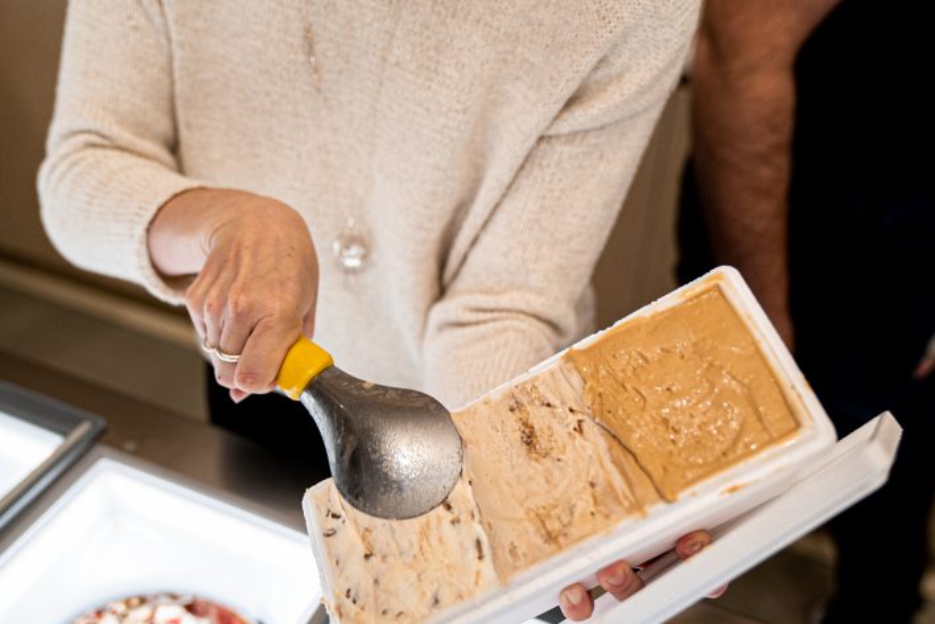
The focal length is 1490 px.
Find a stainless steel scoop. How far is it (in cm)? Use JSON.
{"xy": [375, 435], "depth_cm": 71.9}
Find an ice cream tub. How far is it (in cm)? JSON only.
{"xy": [577, 475], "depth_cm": 69.9}
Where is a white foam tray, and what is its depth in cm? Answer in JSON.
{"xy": [626, 533], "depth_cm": 67.8}
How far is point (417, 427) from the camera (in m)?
0.722
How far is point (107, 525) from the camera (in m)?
0.963
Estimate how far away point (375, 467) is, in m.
0.718
